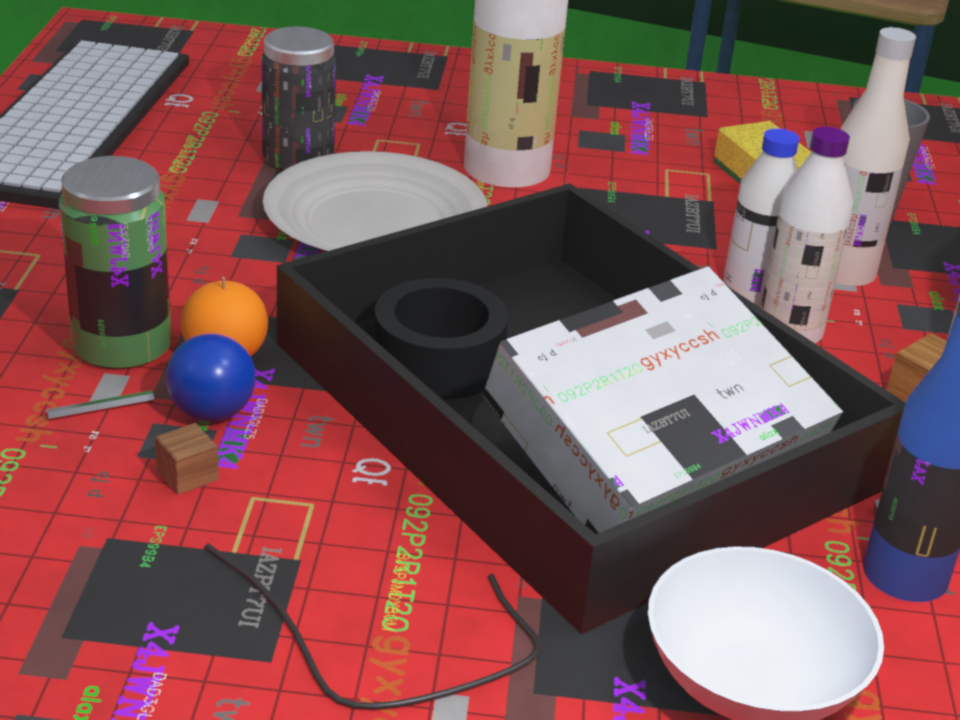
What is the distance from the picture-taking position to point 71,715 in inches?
36.41

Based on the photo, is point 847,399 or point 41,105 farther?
point 41,105

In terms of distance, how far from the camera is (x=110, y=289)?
1.180 m

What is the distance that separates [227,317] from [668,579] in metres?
0.419

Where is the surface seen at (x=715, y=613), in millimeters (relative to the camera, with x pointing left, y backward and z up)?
(-155, -1017, -166)

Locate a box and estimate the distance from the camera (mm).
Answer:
[653, 398], 1084 mm

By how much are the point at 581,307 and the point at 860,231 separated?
10.42 inches

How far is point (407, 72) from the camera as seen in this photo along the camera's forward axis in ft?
5.761

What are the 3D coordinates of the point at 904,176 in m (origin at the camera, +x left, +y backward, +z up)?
(-0.408, -1.489, 0.176)

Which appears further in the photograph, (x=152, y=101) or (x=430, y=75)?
(x=430, y=75)

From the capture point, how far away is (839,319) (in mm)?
1368

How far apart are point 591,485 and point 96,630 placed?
0.337m

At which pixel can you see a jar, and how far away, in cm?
(115, 261), 116.7 cm

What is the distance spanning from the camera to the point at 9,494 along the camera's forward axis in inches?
42.96

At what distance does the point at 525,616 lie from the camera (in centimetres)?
102.3

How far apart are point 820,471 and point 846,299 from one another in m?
0.345

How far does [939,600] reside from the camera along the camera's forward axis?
1064mm

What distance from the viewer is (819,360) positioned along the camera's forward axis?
3.866 ft
